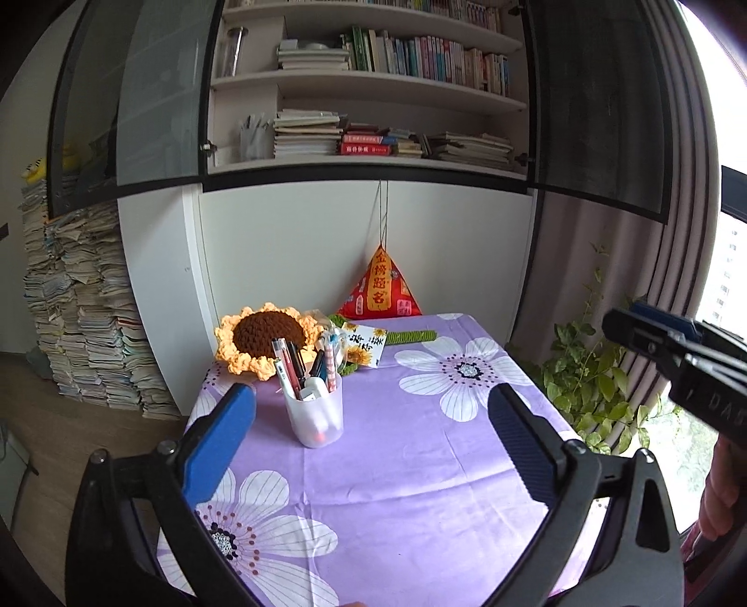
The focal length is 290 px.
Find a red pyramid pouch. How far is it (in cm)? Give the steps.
Location: (381, 290)
Opposite edges: (362, 278), (421, 313)
Size in pixels = sqrt((421 - 362)**2 + (313 - 278)**2) = 69 px
Real size ~ 17.7 cm
Distance from the camera = focal length * real size / size in pixels = 290 * 17.7 / 69 = 74.4 cm
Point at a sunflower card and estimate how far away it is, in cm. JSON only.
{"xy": [367, 345], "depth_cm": 52.1}
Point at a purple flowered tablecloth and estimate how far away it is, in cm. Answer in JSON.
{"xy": [411, 490], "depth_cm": 28.7}
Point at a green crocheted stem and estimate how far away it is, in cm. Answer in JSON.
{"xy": [411, 336], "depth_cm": 57.3}
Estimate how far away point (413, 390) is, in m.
0.455
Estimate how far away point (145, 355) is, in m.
0.795
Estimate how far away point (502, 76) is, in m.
0.742
